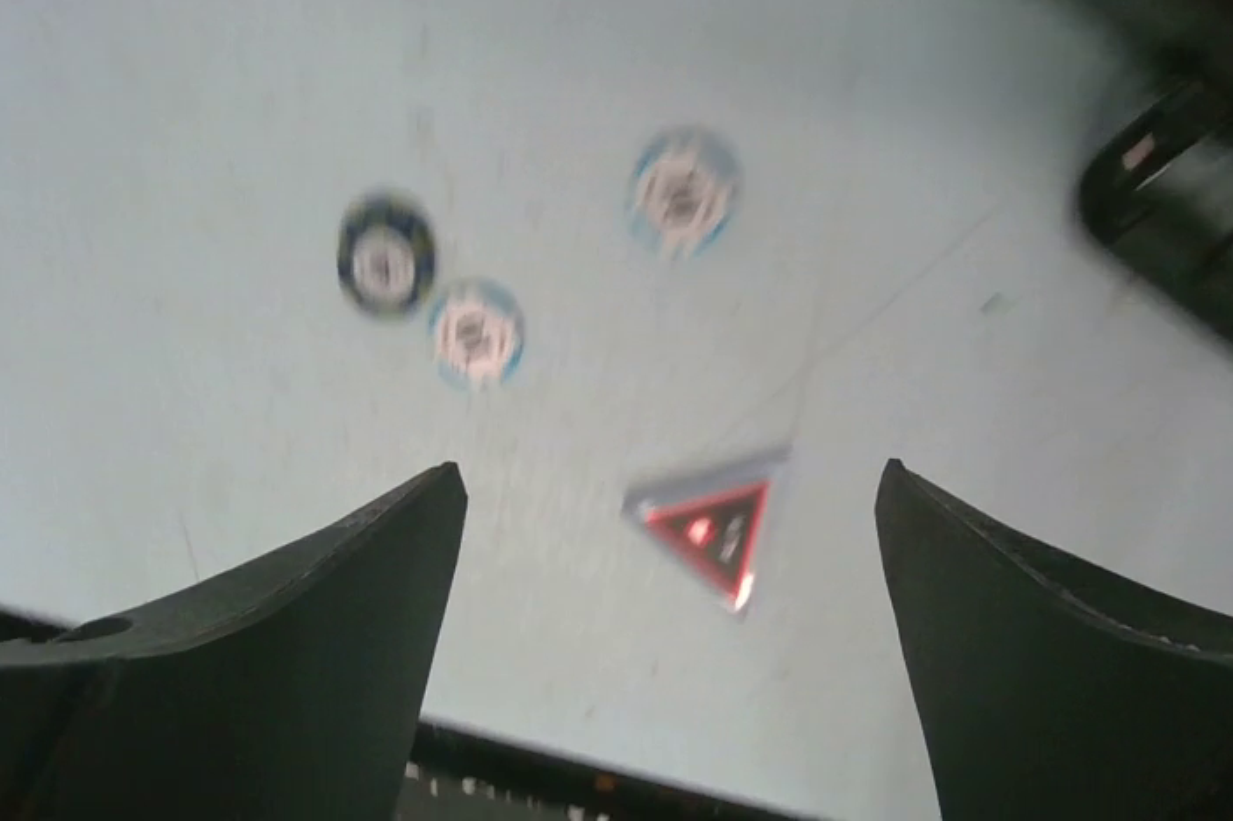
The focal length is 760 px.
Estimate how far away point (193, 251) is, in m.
0.317
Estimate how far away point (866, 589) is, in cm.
32.7
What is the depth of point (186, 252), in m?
0.317
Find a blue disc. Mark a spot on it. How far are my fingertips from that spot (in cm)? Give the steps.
Where the fingertips would meet: pixel (667, 487), depth ≈ 14.9 cm
Blue disc: pixel (687, 174), depth ≈ 29.1 cm
Ahead = object depth − fingertip depth = 29.1 − 14.9 = 14.2 cm
Right of the fingertips ≈ 0.6 cm
Down from the fingertips ≈ -10.4 cm
Straight-line distance = √(ahead² + right² + down²) = √(14.2² + 0.6² + (-10.4)²) = 17.6 cm
